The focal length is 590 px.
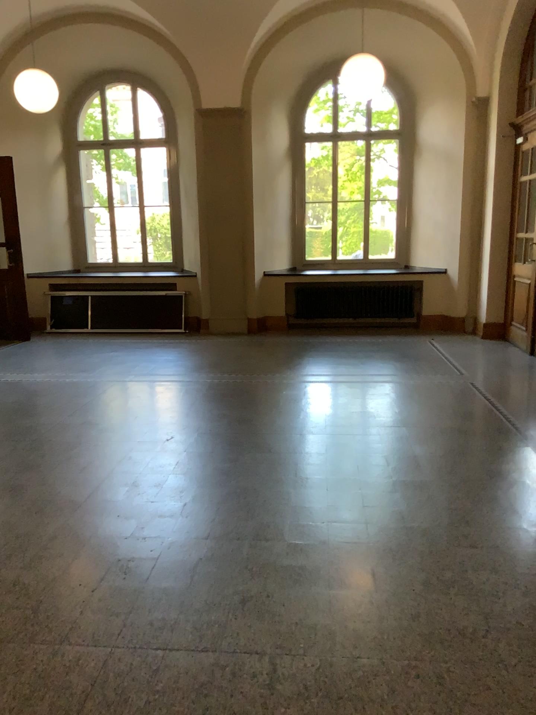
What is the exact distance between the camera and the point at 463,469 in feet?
12.2

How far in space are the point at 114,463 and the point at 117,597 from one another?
5.01 ft

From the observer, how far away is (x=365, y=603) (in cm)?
241

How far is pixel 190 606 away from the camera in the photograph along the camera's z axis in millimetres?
2416

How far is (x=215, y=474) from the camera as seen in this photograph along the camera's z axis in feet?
12.3

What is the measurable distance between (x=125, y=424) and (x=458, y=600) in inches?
120

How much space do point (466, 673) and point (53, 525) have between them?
211 centimetres

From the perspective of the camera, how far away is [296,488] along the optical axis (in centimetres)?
351

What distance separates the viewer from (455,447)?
161 inches

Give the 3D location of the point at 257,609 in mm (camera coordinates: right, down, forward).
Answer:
(-40, 1046, 2391)

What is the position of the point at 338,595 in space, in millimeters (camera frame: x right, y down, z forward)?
(296, 1024, 2473)

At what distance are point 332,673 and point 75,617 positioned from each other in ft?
3.40

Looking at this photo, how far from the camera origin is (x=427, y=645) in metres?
2.15

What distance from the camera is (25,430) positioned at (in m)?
4.63

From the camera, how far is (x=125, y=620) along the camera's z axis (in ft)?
7.65

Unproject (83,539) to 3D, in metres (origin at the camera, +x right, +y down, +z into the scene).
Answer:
(-0.91, 0.95, 2.96)

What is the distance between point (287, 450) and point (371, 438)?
0.64 metres
